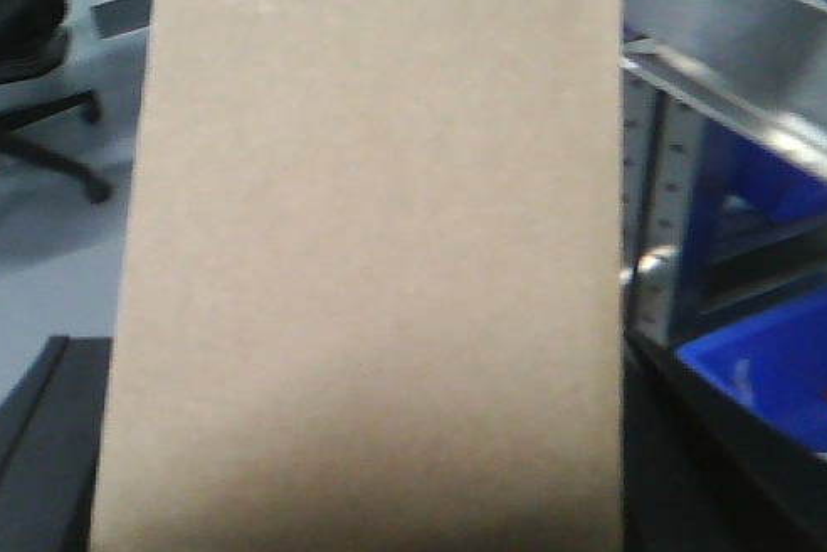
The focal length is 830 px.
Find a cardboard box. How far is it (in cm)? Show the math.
Pixel: (367, 170)
Edge pixels: (133, 188), (619, 188)
Apparent size = 619 - 133 = 486 px
Physical size ≈ 4.6 cm
Depth = focal length * physical size / apparent size = 830 * 4.6 / 486 = 7.9 cm
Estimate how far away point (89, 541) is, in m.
0.074
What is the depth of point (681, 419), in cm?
8.4
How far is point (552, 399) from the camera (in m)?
0.075
